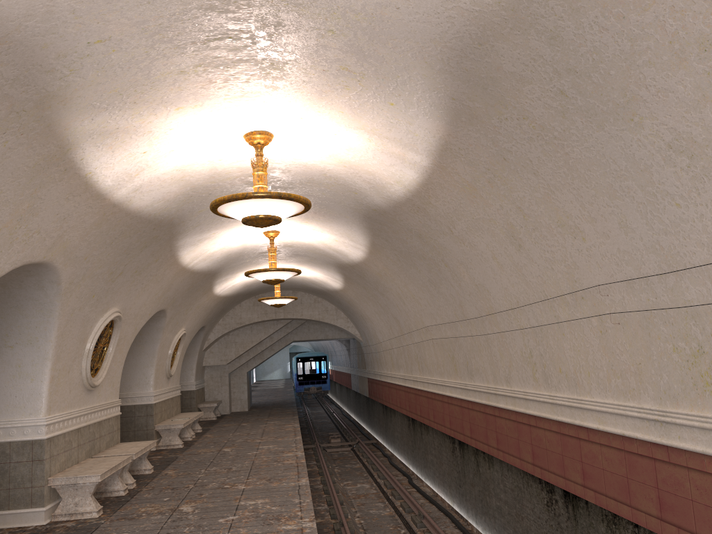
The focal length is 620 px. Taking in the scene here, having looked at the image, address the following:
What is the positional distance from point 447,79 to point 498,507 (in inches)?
247

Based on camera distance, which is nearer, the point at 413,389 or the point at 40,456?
the point at 40,456

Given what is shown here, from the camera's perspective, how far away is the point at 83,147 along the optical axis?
5139mm

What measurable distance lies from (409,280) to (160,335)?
5.91m

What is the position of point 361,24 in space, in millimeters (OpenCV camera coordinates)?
(39, -1619, 4119)

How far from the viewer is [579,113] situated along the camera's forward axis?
3.87 meters

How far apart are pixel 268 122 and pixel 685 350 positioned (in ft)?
13.3

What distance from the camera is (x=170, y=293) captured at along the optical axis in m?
11.7

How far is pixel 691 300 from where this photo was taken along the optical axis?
390cm

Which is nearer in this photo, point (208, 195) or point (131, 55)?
point (131, 55)

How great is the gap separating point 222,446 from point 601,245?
10.4 m

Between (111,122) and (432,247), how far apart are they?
4.39m

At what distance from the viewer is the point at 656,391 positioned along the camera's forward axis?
449 cm

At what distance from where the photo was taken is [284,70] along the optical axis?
16.0 feet

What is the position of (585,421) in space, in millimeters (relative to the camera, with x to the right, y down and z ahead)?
(2082, 1406, 5604)

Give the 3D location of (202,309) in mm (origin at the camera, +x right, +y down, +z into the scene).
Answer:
(-3969, 1107, 15961)

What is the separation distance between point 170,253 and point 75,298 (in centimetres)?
226

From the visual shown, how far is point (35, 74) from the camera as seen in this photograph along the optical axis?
394 cm

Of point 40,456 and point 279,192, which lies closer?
point 279,192

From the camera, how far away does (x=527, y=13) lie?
135 inches

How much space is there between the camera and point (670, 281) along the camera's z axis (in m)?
4.05

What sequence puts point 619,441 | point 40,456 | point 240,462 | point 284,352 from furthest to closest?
point 284,352
point 240,462
point 40,456
point 619,441

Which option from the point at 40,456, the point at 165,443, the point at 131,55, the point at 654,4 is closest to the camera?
the point at 654,4
